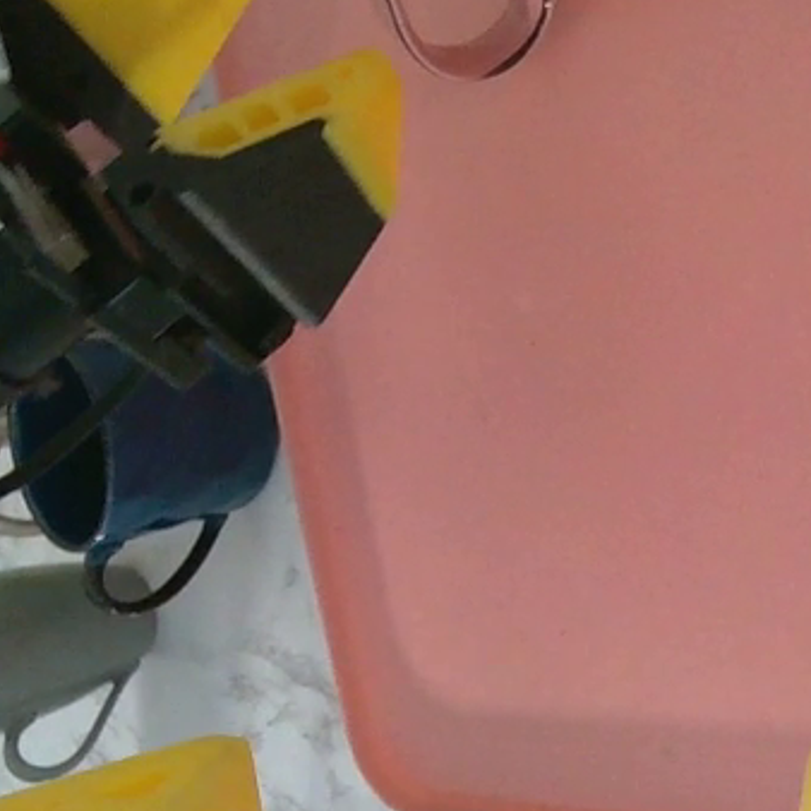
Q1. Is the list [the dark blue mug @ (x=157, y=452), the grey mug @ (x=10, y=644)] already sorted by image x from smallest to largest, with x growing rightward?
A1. No.

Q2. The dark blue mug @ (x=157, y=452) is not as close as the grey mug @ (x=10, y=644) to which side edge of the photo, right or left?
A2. Left.

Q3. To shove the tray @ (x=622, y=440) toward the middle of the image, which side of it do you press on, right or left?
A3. Right.

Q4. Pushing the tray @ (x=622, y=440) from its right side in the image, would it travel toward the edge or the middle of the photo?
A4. The middle.

